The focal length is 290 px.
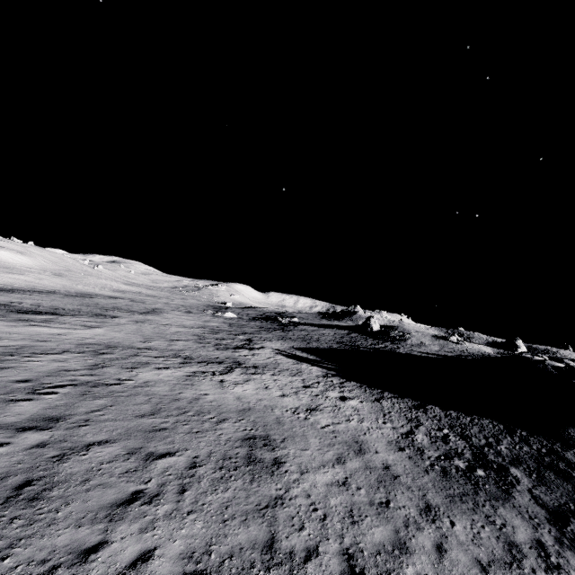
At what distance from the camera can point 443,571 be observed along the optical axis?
7.75 metres

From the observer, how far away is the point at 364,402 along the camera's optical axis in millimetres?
21906

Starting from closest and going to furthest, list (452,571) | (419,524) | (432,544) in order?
(452,571) < (432,544) < (419,524)

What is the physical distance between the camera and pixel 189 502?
8367mm

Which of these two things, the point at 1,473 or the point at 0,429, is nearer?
the point at 1,473

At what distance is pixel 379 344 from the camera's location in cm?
5050

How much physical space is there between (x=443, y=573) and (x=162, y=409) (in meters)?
12.2

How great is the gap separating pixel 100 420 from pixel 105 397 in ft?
8.26

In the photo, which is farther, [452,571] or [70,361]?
[70,361]

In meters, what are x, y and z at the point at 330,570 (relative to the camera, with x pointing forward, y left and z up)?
(7.12, -1.06, -7.00)

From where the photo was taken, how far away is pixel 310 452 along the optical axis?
42.0 ft

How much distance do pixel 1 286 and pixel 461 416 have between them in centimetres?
6222

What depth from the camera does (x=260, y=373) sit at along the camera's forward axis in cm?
2469

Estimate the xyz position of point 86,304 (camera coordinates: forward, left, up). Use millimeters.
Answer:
(44656, 31190, -2582)

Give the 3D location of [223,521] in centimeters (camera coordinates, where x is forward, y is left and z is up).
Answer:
(794, 177, -646)

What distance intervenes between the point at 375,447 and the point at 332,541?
7290 millimetres

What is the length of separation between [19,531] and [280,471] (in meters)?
7.42

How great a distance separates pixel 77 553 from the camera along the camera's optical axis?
6238 millimetres

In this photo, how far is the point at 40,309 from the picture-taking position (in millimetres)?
32688

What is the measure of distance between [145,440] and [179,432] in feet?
4.76

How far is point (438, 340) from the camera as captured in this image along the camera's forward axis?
188ft

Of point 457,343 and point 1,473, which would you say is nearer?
point 1,473

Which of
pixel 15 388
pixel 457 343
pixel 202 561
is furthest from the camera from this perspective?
pixel 457 343
